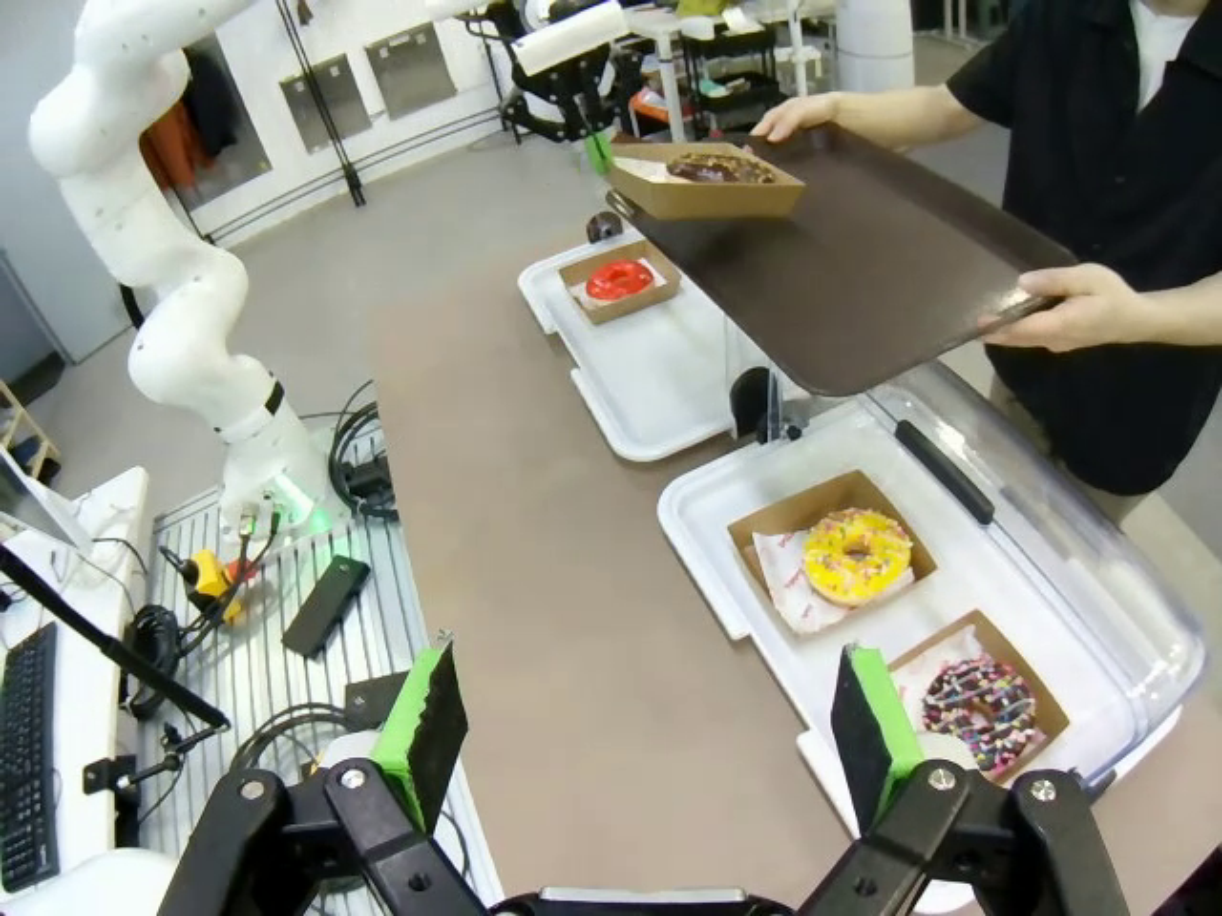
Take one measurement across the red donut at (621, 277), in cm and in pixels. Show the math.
True size: about 8.8 cm
Edges: (587, 281), (652, 281)
Size in pixels = 652 - 587 = 65 px
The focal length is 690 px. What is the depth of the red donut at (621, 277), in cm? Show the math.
Depth = focal length * true size / size in pixels = 690 * 8.8 / 65 = 93.4 cm
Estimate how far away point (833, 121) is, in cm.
68.1
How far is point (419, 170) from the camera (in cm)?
400.4
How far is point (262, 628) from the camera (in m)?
0.86
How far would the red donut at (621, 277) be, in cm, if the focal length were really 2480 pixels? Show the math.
Depth = focal length * true size / size in pixels = 2480 * 8.8 / 65 = 335.8 cm
